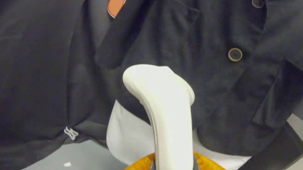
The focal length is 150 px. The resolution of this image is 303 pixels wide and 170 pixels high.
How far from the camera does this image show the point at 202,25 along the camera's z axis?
20.4 centimetres

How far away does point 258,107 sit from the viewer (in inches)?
8.20

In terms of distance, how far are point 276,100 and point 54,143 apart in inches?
59.52

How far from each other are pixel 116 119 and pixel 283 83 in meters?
0.319

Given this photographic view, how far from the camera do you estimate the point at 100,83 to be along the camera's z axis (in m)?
0.964

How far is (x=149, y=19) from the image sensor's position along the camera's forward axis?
0.727 ft

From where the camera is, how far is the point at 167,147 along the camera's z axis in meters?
0.110

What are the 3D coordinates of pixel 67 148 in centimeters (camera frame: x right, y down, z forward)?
(-77.9, 61.0, 108.5)

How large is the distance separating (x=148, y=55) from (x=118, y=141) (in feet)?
0.673

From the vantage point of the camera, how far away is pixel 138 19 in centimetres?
24.8

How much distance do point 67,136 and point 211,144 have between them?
1.391 metres

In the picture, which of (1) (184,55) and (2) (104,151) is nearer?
(1) (184,55)

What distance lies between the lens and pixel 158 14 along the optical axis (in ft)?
0.698

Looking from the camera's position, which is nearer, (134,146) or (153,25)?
(153,25)

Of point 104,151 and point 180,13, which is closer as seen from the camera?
point 180,13

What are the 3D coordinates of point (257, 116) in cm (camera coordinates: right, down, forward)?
(18.6, 6.2, 21.1)

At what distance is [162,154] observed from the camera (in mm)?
109
